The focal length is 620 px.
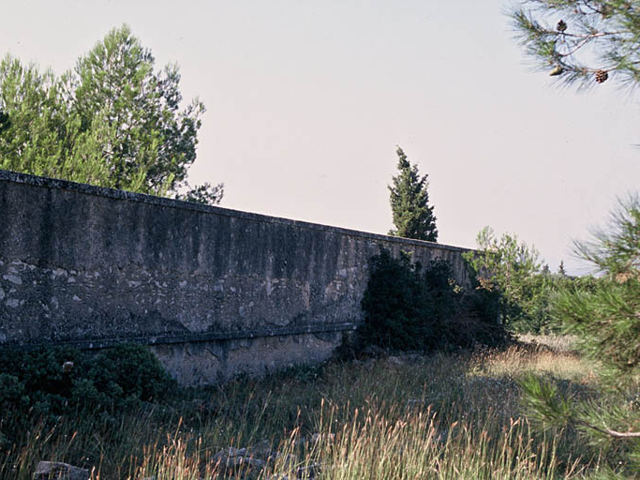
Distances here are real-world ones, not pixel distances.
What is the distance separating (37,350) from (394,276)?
297 inches

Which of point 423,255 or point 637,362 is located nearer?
point 637,362

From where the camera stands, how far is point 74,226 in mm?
7028

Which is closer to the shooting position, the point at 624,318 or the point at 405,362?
the point at 624,318

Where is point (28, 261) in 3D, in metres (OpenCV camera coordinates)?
(-3.08, 0.22, 6.60)

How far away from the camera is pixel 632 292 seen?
10.8ft

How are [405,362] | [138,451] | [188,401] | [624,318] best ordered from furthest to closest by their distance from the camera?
[405,362], [188,401], [138,451], [624,318]

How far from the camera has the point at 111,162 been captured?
25242 mm

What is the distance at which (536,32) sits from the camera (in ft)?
13.9

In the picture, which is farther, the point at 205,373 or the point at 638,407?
the point at 205,373

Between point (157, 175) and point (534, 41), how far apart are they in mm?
24208

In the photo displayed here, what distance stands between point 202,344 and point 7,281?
2887 millimetres

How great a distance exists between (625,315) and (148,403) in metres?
4.82

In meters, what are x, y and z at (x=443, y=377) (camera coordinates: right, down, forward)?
(1.83, 2.03, 9.19)

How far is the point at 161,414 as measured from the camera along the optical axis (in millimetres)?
6339

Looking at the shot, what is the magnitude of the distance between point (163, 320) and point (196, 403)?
1.49 meters

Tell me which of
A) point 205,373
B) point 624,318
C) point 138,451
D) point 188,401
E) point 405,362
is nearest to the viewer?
point 624,318

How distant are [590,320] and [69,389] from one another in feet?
16.0

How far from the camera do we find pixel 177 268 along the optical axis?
826 cm

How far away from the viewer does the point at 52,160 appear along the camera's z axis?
76.2ft

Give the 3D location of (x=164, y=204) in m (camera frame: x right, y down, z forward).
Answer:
(-2.00, -0.45, 8.02)

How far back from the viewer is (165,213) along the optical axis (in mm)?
8080

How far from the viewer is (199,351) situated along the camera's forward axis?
28.0 ft
